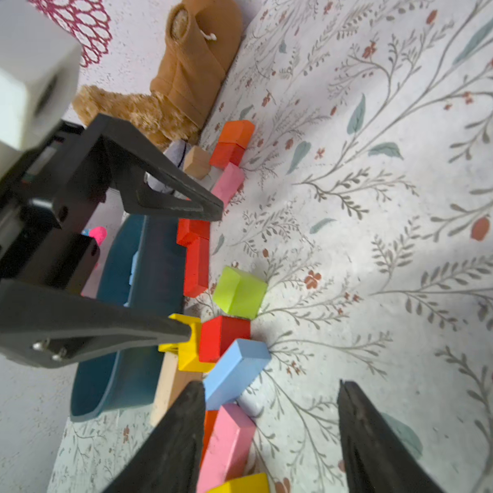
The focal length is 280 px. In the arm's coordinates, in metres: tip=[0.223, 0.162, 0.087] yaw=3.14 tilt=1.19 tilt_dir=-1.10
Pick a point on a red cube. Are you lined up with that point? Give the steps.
Red cube: pixel (224, 329)
Spot straight below the gripper: (388, 402)
Gap right in the image ≈ -0.110 m
Gap up in the image ≈ 0.046 m
Image right, in the arm's axes = (cos(yaw), sin(yaw)) = (cos(3.14), sin(3.14)) = (-1.000, 0.002)
Image up, in the arm's axes = (-sin(yaw), cos(yaw)) = (-0.002, -1.000)
Move = gap right · image right + gap up · image up = -0.110 · (-1.000, 0.002) + 0.046 · (-0.002, -1.000) = (0.110, -0.046) m
New position = tip + move = (0.223, 0.162) + (0.110, -0.046) = (0.333, 0.116) m
Distance to move = √(0.110² + (-0.046)²) = 0.119 m
Lined up (within 0.02 m)? 0.119 ≥ 0.02, so no
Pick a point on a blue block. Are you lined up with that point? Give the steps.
Blue block: pixel (243, 362)
Spot straight below the gripper: (388, 402)
Gap right in the image ≈ -0.088 m
Gap up in the image ≈ 0.023 m
Image right, in the arm's axes = (cos(yaw), sin(yaw)) = (cos(3.14), sin(3.14)) = (-1.000, 0.002)
Image up, in the arm's axes = (-sin(yaw), cos(yaw)) = (-0.002, -1.000)
Move = gap right · image right + gap up · image up = -0.088 · (-1.000, 0.002) + 0.023 · (-0.002, -1.000) = (0.088, -0.023) m
New position = tip + move = (0.223, 0.162) + (0.088, -0.023) = (0.311, 0.139) m
Distance to move = √(0.088² + (-0.023)²) = 0.091 m
Lined up (within 0.02 m)? 0.091 ≥ 0.02, so no
